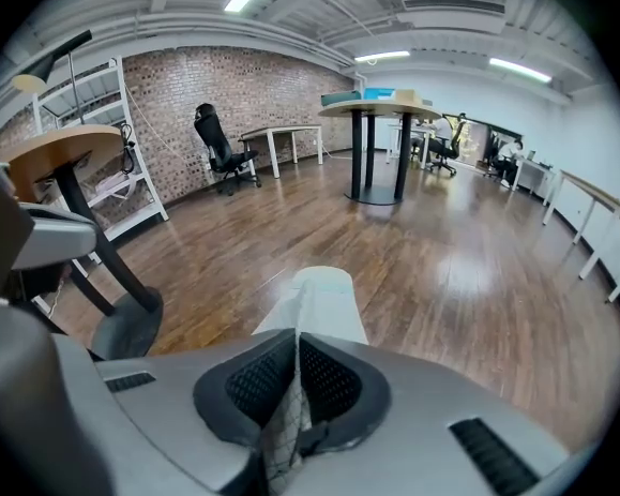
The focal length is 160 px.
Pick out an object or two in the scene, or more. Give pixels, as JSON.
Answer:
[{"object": "slipper", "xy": [320, 298]}]

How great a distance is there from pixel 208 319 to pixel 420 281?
94.2 cm

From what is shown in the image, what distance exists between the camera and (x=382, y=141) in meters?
4.700

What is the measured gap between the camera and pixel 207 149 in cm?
206.2

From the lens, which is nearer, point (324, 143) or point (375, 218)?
point (375, 218)

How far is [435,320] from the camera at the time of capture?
19.87 inches

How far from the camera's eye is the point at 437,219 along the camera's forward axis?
110.2 centimetres

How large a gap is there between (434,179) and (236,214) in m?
2.800

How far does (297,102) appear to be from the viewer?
2911 mm

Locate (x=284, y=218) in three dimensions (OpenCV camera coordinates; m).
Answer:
(-0.199, -0.235, 1.234)

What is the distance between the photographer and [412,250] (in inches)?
32.81

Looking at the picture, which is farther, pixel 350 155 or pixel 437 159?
pixel 350 155

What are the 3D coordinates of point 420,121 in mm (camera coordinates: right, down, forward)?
(2490, -2782, 2687)

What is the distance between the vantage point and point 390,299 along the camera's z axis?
60.6 cm

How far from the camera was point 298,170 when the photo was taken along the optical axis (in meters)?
2.704

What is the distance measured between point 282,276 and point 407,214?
107.3cm

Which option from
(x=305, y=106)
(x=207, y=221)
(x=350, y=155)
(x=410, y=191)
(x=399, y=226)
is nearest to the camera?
(x=399, y=226)

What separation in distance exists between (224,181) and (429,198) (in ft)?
9.866
